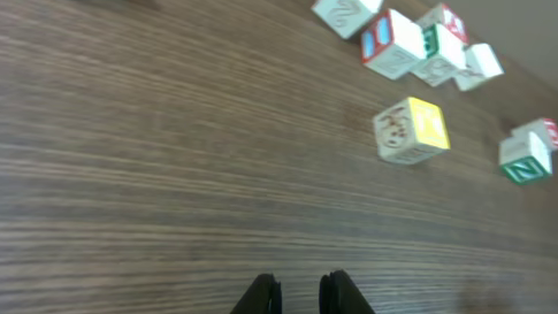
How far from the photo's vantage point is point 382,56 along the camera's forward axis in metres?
0.24

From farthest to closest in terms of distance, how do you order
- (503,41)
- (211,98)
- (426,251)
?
1. (503,41)
2. (426,251)
3. (211,98)

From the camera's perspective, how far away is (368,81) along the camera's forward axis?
25.3 cm

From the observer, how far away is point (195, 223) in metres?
0.15

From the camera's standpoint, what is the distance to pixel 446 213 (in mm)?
248

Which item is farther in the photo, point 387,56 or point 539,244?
point 539,244

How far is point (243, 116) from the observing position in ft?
0.61

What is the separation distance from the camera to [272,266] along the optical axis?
16.4 cm

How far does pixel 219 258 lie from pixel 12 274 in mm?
67

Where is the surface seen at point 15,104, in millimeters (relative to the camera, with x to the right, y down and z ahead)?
(-91, -18, 134)

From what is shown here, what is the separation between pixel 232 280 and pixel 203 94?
84 millimetres

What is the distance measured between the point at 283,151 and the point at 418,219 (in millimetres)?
103

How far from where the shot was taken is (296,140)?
198 millimetres

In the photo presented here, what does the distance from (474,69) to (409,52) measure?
106 mm

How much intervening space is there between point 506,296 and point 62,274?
272mm

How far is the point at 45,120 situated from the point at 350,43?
0.624ft

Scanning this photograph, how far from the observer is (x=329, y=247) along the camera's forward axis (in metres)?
0.18

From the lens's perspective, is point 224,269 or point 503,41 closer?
point 224,269

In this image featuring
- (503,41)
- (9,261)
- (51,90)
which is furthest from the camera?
(503,41)

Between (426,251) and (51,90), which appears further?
(426,251)

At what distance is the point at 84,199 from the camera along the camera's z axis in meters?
0.14

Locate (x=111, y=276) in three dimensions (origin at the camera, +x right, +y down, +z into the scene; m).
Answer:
(-0.057, 0.041, 0.130)

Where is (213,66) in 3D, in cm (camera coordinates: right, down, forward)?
(-3.2, -4.5, 18.6)
